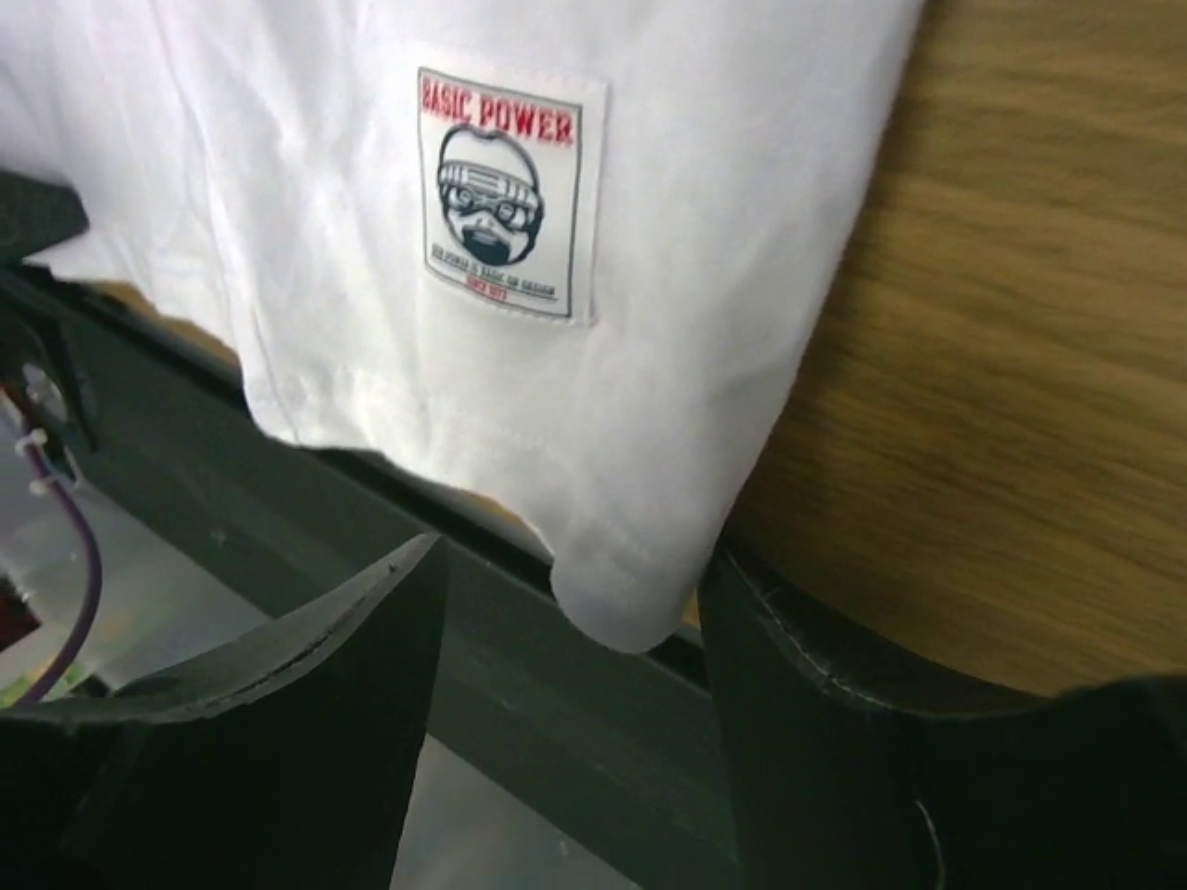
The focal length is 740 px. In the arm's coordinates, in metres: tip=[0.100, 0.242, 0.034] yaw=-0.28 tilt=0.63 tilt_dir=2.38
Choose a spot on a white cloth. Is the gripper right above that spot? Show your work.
White cloth: at (512, 249)
Going straight down, the gripper lands at: (571, 544)
Gap right in the image ≈ -0.012 m
Gap up in the image ≈ 0.059 m
Image right, in the arm's axes = (cos(yaw), sin(yaw)) = (cos(-0.28), sin(-0.28)) = (0.961, -0.276)
Image up, in the arm's axes = (-sin(yaw), cos(yaw)) = (0.276, 0.961)
Move = gap right · image right + gap up · image up = -0.012 · (0.961, -0.276) + 0.059 · (0.276, 0.961) = (0.005, 0.060) m
Goal = tip + move = (0.100, 0.242) + (0.005, 0.060) = (0.105, 0.302) m
Length of the move = √(0.005² + 0.060²) = 0.060 m
Lined up (within 0.02 m)? 0.060 ≥ 0.02, so no
